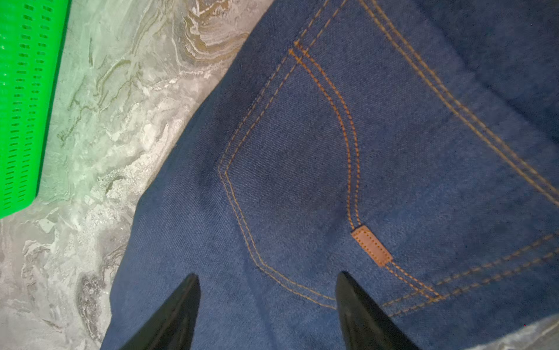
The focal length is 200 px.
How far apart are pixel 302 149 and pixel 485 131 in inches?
3.34

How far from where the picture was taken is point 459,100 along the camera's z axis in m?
0.098

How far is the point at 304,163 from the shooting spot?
129 mm

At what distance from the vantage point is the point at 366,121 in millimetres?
111

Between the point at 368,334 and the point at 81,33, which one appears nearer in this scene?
the point at 368,334

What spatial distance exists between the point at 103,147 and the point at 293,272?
0.217 m

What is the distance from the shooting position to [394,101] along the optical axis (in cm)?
10.5

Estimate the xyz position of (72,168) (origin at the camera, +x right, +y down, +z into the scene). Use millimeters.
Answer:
(-240, -6, 211)

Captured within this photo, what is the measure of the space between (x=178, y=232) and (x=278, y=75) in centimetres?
14.0

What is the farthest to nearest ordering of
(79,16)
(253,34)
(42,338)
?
(42,338), (79,16), (253,34)

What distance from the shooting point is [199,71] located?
0.148 m

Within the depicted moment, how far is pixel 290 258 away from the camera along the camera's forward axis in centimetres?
14.2

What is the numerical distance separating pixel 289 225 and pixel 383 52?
0.108 metres

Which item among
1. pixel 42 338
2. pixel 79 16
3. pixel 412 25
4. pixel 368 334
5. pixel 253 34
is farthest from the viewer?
pixel 42 338

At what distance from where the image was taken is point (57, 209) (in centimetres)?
23.6

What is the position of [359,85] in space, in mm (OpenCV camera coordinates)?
(42, -45, 109)

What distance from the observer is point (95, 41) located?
16.7 cm

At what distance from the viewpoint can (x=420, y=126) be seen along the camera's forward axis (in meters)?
0.104

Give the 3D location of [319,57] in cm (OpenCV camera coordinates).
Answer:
(2.2, -6.3, 11.3)

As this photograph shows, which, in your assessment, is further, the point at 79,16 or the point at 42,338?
the point at 42,338

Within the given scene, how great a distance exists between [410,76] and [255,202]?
11.2 centimetres

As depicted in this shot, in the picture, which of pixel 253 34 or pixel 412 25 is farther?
pixel 253 34

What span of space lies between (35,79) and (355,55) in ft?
0.895
